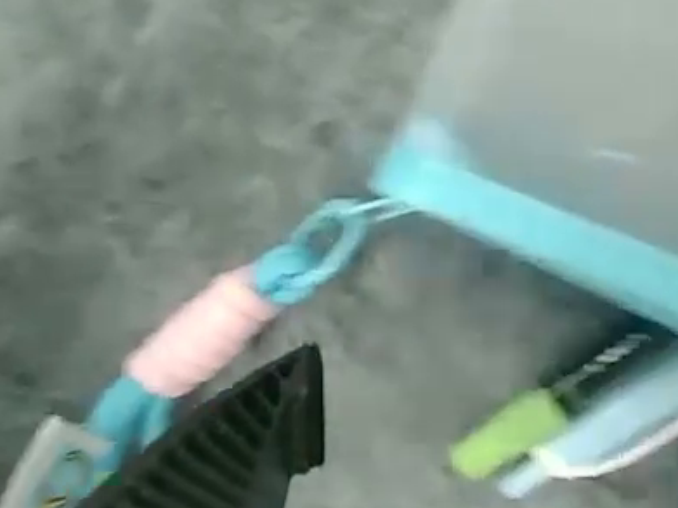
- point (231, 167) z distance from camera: 7.0 inches
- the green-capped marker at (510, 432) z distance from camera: 6.7 inches
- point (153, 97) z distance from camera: 7.0 inches
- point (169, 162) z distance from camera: 7.1 inches
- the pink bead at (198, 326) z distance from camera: 6.9 inches
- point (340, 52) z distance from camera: 6.8 inches
